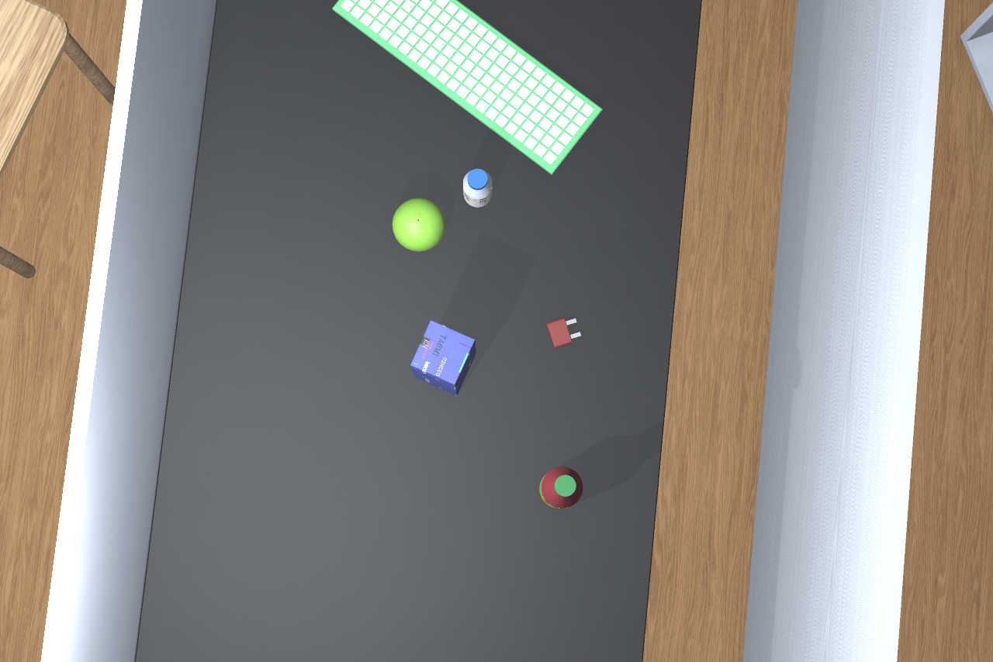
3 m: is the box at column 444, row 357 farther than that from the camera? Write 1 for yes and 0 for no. 0
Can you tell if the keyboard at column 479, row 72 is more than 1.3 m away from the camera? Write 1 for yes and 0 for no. 1
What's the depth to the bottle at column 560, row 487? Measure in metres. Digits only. 2.39
